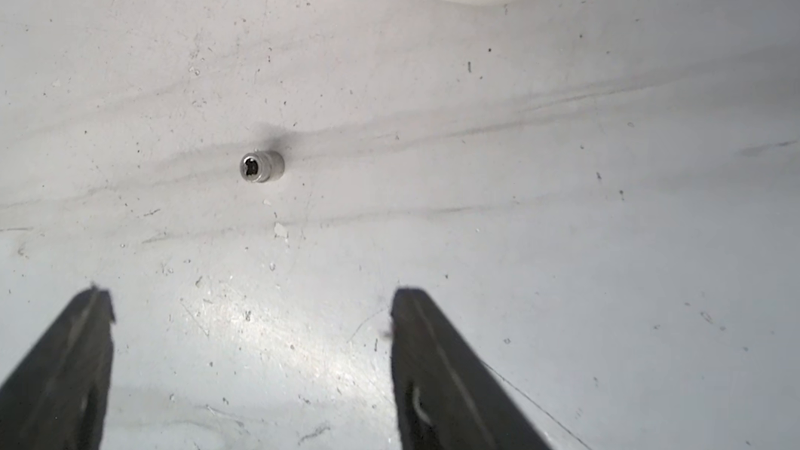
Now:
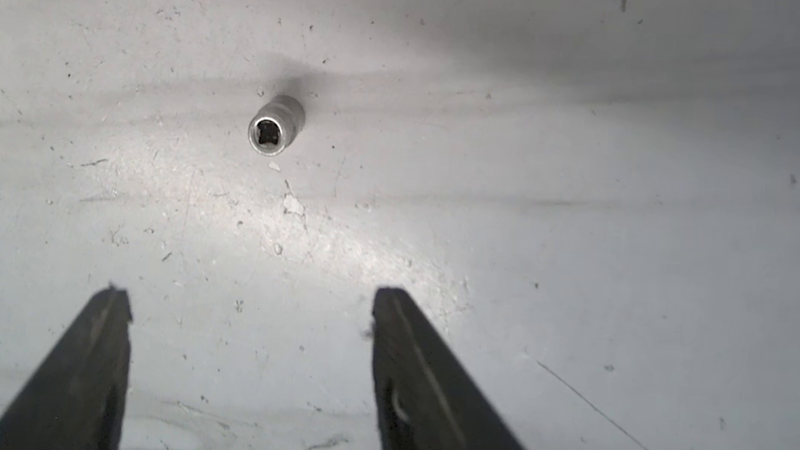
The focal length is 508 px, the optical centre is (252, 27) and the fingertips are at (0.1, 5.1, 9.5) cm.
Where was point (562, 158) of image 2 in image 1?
[449, 176]
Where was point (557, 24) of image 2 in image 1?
[432, 85]
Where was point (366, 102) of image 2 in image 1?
[322, 149]
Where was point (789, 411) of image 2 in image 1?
[640, 365]
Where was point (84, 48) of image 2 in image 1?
[148, 132]
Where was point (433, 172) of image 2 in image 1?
[368, 195]
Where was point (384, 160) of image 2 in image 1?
[336, 190]
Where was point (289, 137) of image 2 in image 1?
[268, 173]
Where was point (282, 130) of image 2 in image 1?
[261, 166]
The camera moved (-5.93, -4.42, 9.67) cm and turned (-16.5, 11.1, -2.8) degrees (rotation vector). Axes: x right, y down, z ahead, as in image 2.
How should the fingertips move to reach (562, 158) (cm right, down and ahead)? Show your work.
Match in image 1: (449, 176)
Lens distortion: small
Corrected for the turn = (449, 176) rotated by (16.5, -11.1, 2.8) degrees = (333, 28)
Parallax in x = 333 - 562 = -229 px
Pixels from centre = 333 - 252 = 81 px
Depth = (focal length · move right - pixels from centre · move ahead) / parallax = (508 · (-5.93) - 81 · 9.67) / (-229) = (-3012.44 - 783.27) / (-229) = -3795.71 / (-229) = 16.6 cm
Right of the camera ≈ 10.2 cm
Down from the camera ≈ 4.0 cm
From the fingertips = (right, down, depth) - fingertips = (10.2, 4.0, 16.6) - (0.1, 5.1, 9.5) = (10.1, -1.1, 7.1) cm
Between the fingers? no
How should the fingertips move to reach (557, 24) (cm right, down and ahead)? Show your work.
Match in image 1: (432, 85)
Lens distortion: small
Corrected for the turn = (432, 85) rotated by (16.5, -11.1, 2.8) degrees = (328, -56)
Parallax in x = 328 - 557 = -229 px
Pixels from centre = 328 - 252 = 76 px
Depth = (focal length · move right - pixels from centre · move ahead) / parallax = (508 · (-5.93) - 76 · 9.67) / (-229) = (-3012.44 - 734.92) / (-229) = -3747.36 / (-229) = 16.4 cm
Right of the camera = (x - centre x) · depth / focal length = (557 - 252) · 16.4 / 508 = 9.8 cm
Down from the camera = (y - centre y) · depth / focal length = (24 - 27) · 16.4 / 508 = -0.1 cm
From the fingertips = (right, down, depth) - fingertips = (9.8, -0.1, 16.4) - (0.1, 5.1, 9.5) = (9.7, -5.2, 6.9) cm
Between the fingers? no
